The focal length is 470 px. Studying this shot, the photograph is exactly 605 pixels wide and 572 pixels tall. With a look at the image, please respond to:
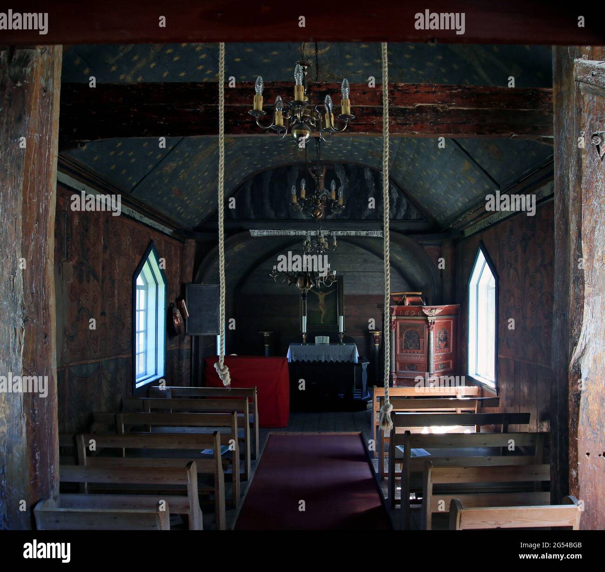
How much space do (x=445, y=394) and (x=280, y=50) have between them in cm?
468

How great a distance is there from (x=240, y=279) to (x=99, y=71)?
7.70 m

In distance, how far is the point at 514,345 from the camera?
6.01 meters

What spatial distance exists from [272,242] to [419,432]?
6557 millimetres

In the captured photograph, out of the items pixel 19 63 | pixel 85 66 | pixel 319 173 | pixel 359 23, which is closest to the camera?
pixel 359 23

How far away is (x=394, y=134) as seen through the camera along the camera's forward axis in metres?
4.21

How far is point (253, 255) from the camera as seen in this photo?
37.4 feet

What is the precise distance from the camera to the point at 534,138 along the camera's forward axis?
4129 millimetres

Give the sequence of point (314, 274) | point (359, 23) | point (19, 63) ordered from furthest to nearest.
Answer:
point (314, 274)
point (19, 63)
point (359, 23)

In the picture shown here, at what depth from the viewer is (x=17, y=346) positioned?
2.19 meters

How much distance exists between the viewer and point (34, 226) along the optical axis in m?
2.24

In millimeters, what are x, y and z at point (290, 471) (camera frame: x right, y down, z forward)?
(-153, 2291, 5836)

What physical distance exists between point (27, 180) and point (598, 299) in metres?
2.79

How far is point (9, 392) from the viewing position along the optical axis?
7.09ft

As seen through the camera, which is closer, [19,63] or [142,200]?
[19,63]

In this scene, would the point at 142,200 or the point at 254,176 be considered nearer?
the point at 142,200

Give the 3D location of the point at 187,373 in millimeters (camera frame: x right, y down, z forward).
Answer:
(-2170, 1648, 8891)

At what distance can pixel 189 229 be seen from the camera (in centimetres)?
929

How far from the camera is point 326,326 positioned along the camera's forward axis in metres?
11.5

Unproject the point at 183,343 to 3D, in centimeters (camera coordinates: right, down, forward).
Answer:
(-223, 107, 883)

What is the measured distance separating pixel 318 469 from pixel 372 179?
20.6 ft

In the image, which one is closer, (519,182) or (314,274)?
(519,182)
